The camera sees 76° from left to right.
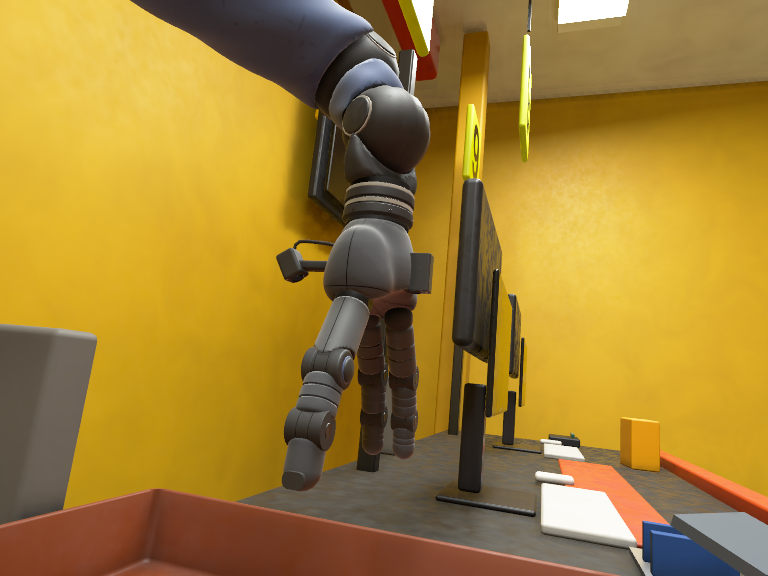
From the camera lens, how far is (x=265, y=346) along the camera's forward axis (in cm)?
302.0

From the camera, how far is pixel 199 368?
8.031 feet

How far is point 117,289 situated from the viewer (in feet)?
6.442

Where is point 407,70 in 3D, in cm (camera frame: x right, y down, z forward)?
(8.5, -78.2, 178.2)

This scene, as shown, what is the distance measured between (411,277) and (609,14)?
160.78 inches

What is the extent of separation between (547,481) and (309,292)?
7.616ft

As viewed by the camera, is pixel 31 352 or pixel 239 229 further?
pixel 239 229

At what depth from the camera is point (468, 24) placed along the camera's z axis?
4.008 m

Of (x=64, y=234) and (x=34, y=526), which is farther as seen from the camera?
(x=64, y=234)

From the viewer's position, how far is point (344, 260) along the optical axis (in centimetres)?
36.0

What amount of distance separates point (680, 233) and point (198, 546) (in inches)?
183.26

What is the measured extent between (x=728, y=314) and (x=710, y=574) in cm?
401.9

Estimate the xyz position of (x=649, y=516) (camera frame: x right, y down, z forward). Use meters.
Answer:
(0.653, 0.562, 1.218)

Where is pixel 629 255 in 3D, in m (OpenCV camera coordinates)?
(2.163, -0.286, 4.365)

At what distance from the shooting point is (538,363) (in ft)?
14.455

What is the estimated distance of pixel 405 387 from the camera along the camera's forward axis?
0.450 meters

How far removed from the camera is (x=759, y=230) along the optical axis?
13.465 feet

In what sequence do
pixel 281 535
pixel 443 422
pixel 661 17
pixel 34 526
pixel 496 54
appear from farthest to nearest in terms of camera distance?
1. pixel 496 54
2. pixel 661 17
3. pixel 443 422
4. pixel 281 535
5. pixel 34 526

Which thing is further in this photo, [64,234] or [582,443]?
[582,443]

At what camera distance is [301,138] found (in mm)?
3363

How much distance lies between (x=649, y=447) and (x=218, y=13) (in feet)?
7.978

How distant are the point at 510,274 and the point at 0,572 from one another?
14.625 feet

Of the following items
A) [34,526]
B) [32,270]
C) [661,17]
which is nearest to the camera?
[34,526]
